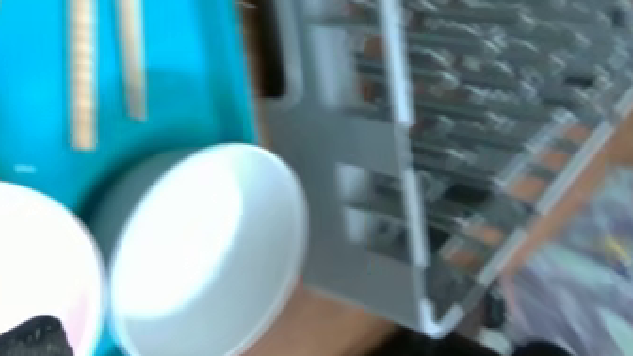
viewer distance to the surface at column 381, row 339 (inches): 21.3
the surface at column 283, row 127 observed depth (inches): 14.8
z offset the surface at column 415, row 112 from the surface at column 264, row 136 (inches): 3.8
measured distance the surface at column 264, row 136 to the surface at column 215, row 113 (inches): 1.9
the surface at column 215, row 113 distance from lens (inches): 13.7
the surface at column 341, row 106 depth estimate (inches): 13.3
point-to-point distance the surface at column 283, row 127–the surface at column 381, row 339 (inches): 9.9
